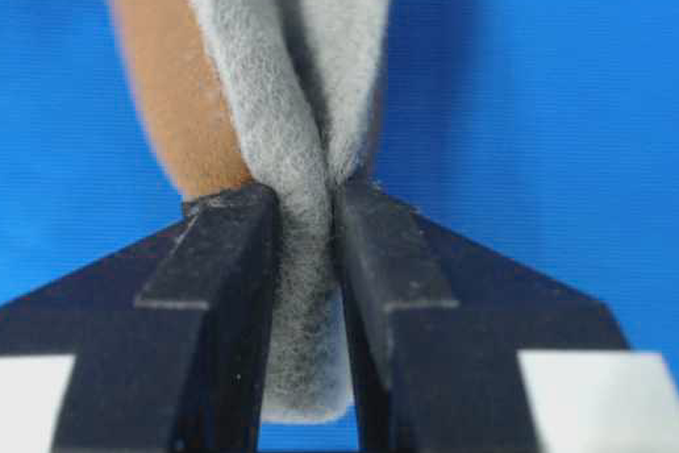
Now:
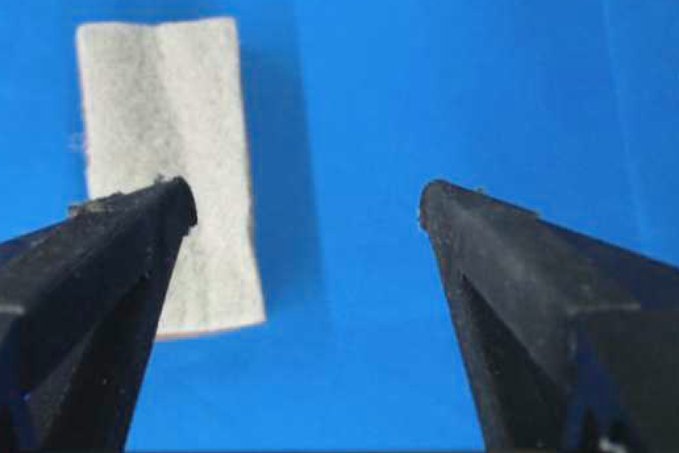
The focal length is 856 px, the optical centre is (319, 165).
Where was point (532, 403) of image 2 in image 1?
on the gripper
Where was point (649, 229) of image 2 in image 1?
out of view
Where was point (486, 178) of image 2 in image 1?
out of view
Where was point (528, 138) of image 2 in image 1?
out of view
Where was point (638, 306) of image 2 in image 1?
on the gripper
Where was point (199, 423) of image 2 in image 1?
out of view
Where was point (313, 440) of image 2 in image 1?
out of view
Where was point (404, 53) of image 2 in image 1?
out of view
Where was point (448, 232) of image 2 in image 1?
on the gripper
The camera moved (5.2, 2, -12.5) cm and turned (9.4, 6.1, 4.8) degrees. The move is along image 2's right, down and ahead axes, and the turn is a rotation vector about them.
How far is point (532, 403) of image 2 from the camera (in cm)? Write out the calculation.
Match in image 1: it moves with the camera, so can't triangulate
Depth by eye ~ 11.2 cm
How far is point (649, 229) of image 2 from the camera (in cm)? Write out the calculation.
Match in image 1: out of view, so can't triangulate
Depth by eye ~ 33.5 cm
